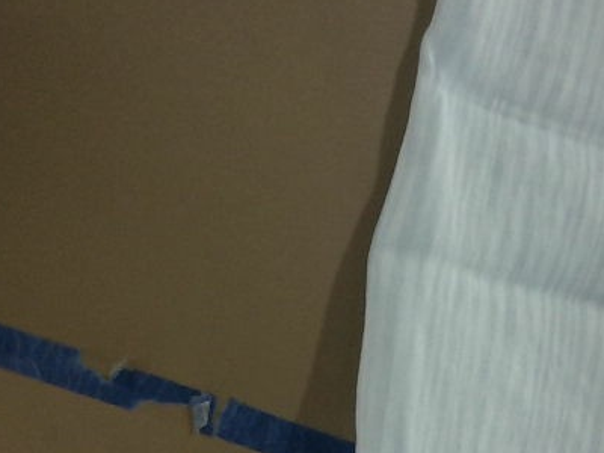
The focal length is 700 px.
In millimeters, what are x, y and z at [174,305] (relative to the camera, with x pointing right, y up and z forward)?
(-31, -20, 175)

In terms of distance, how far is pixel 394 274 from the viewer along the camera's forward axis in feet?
0.580

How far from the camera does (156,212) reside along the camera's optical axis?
17.5 cm

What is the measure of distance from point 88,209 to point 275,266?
0.047m

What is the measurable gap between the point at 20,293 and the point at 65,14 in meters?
0.067

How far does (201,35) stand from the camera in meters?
0.177

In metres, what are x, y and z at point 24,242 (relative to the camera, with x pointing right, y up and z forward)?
(-0.066, -0.004, 0.171)

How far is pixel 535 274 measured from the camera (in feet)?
0.597

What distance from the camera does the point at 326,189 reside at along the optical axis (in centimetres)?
18.0

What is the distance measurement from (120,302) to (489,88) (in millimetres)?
108

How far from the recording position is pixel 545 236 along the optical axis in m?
0.181

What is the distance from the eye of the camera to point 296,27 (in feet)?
0.590

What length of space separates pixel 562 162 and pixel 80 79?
12.3 centimetres

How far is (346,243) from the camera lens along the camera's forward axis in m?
0.181

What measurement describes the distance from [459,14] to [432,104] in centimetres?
2.4

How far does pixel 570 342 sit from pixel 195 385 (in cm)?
10.0

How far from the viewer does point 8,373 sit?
17.1 centimetres

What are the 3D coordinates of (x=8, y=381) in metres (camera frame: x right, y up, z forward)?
(-0.070, -0.037, 0.170)
